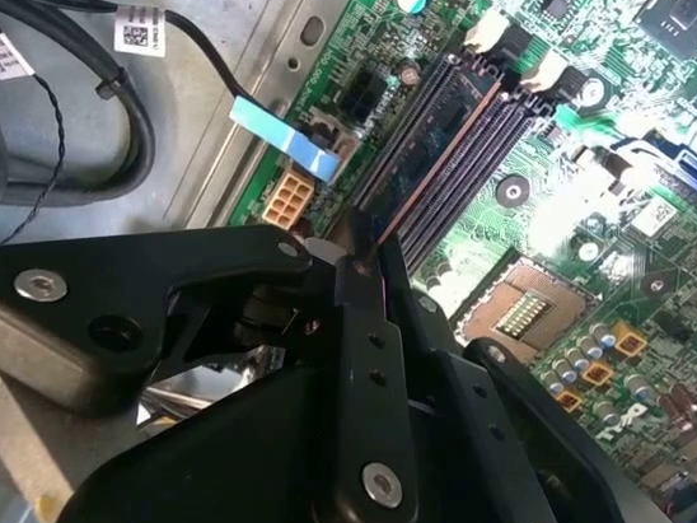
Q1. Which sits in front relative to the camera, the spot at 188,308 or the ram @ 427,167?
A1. spot at 188,308

